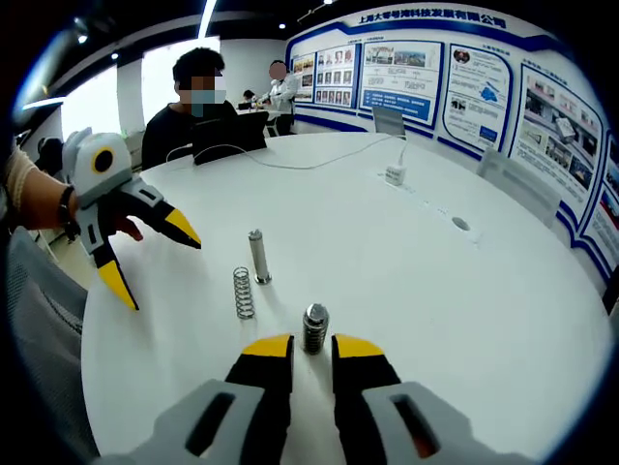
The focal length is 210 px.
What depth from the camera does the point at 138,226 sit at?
0.257 meters

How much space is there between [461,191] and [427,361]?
0.488 m

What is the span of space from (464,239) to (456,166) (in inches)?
24.14

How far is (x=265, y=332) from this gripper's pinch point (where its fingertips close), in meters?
0.054

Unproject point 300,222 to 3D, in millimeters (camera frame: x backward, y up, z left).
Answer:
(-276, 24, 18)

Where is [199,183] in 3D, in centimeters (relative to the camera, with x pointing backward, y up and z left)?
(-37.6, 12.0, 24.3)

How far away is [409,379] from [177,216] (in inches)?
10.04

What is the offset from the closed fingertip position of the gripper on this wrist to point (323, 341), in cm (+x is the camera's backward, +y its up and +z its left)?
(-0.6, -1.0, -0.3)

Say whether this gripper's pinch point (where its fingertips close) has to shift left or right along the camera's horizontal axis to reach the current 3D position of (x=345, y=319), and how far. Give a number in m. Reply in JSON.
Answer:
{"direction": "right", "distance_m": 0.024}

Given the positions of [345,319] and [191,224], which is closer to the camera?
[345,319]

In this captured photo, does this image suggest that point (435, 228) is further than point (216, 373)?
Yes

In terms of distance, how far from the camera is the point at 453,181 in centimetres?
48.4

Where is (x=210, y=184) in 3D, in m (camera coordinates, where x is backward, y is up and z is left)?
(-0.370, 0.113, 0.211)

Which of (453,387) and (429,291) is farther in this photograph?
(429,291)

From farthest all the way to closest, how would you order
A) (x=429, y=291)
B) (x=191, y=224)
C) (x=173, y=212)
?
(x=191, y=224)
(x=429, y=291)
(x=173, y=212)

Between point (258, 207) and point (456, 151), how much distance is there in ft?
6.855

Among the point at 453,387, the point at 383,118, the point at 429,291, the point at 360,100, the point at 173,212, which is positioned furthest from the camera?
the point at 360,100

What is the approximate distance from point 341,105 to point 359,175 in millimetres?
2941

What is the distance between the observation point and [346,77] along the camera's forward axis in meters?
2.283

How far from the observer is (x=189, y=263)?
0.677ft

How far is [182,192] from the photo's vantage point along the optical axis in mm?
348

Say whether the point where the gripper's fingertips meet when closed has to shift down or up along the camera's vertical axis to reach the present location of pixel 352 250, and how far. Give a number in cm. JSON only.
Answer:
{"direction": "up", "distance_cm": 4.9}

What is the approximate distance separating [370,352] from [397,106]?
2592 mm

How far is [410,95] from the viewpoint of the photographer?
1.647 meters

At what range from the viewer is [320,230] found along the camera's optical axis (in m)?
0.264

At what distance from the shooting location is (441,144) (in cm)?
162.9

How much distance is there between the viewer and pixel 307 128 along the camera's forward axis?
3.638 m
